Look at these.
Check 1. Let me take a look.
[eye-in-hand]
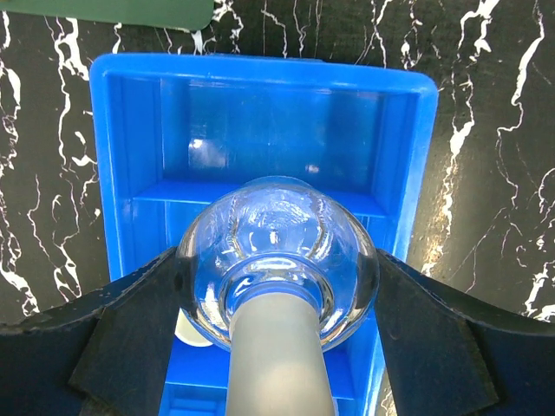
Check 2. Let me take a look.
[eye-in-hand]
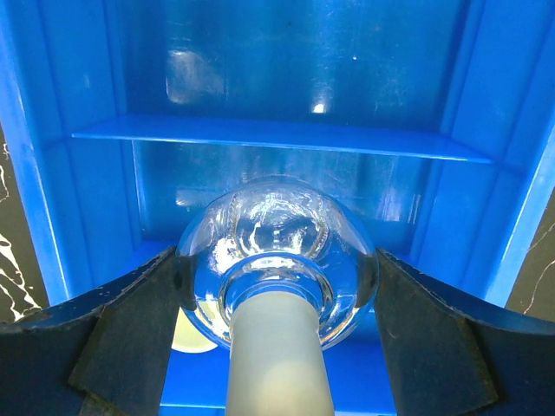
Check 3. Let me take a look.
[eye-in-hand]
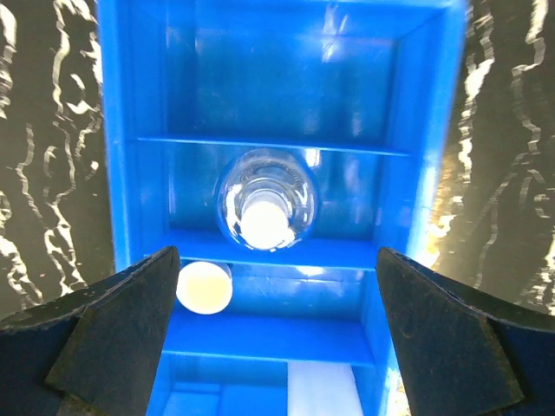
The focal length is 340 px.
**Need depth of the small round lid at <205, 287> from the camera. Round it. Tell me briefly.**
About 27 centimetres.

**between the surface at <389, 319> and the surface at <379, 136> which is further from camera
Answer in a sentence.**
I think the surface at <379, 136>.

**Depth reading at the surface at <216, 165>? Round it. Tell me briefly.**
28 centimetres from the camera.

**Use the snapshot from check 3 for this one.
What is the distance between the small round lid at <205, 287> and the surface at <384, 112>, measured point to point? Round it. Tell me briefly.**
Close to 20 centimetres.

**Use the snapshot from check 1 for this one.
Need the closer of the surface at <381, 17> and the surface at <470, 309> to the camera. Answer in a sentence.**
The surface at <470, 309> is closer.

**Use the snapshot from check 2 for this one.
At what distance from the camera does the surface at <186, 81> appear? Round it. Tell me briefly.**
Looks like 19 centimetres.

